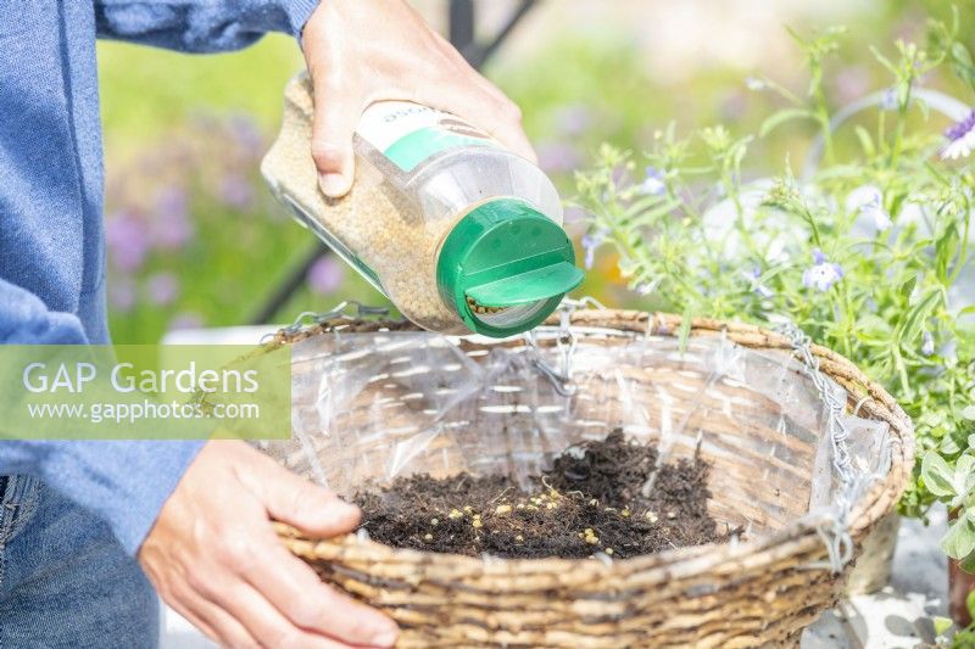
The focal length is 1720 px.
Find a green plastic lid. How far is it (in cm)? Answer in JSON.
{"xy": [506, 268], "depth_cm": 89.2}
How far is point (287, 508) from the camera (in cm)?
76.7
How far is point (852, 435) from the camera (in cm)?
89.1
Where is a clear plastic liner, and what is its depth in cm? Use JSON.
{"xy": [544, 420], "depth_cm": 107.0}
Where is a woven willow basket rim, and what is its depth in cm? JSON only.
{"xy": [680, 558], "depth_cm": 74.9}
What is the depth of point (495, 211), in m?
0.881
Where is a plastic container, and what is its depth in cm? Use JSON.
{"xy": [434, 216], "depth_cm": 92.1}
